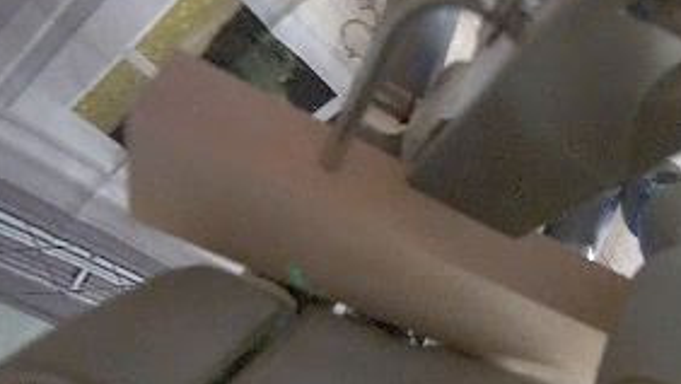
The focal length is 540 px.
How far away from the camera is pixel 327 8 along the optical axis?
0.419 metres

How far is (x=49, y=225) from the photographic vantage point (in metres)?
0.549

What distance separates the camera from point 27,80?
1.574ft

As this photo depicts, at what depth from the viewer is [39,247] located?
0.556 m

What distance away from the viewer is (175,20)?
0.440 meters

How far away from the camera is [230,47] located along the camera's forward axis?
45.0cm

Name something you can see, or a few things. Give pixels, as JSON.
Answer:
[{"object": "pale wooden stick", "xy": [363, 233]}]

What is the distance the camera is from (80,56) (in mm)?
464
